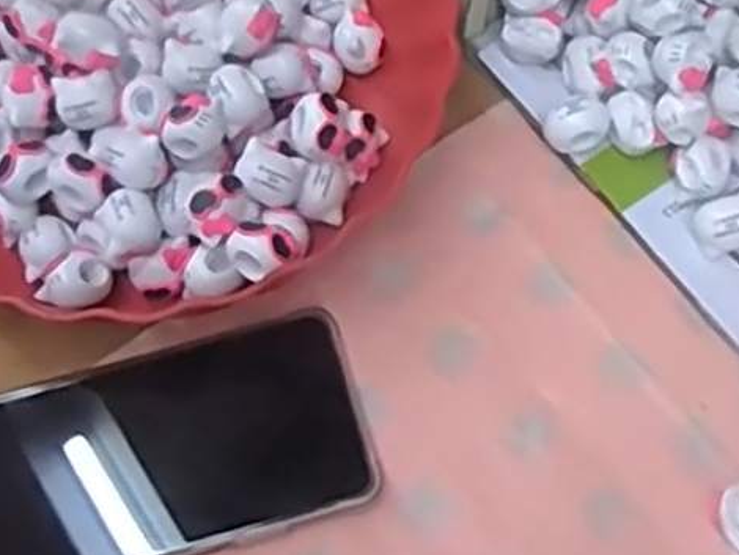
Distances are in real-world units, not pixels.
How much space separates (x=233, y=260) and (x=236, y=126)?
0.06 m

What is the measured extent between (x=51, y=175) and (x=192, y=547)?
147 mm

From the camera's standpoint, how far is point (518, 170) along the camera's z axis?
1.402ft

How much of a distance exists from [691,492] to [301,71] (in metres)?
0.22

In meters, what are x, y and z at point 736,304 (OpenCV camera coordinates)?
(0.139, 0.010, 0.388)

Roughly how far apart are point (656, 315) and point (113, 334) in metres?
0.21

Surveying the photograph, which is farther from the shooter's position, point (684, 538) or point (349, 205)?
point (349, 205)

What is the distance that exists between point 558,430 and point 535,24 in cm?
16.4

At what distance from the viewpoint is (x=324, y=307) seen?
39.9 centimetres

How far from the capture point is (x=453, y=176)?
423 mm

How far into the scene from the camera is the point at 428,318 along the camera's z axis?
40.3 cm

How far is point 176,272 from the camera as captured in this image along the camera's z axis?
15.30 inches

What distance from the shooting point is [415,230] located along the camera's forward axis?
414 millimetres

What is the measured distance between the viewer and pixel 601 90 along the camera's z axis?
409 mm

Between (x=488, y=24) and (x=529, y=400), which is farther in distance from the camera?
(x=488, y=24)

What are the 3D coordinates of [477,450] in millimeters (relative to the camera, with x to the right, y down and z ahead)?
(40, 64, 381)

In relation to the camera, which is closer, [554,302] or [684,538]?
[684,538]

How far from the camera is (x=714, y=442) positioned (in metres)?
0.38

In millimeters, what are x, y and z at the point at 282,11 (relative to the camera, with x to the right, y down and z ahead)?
(-36, -109, 418)

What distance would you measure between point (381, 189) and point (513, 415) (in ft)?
0.35

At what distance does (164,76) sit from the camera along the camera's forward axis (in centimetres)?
40.5
